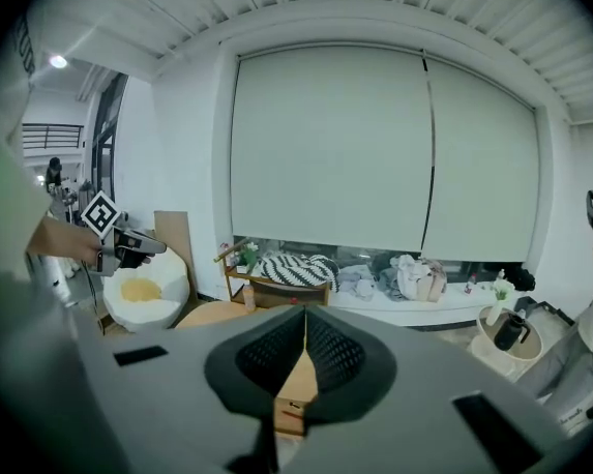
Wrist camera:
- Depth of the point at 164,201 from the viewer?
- 139.4 cm or so.
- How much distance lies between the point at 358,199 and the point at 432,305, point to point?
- 113.1 cm
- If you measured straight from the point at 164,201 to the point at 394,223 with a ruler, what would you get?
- Best guess: 223.9 cm.
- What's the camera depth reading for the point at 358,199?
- Maybe 113.9 cm.
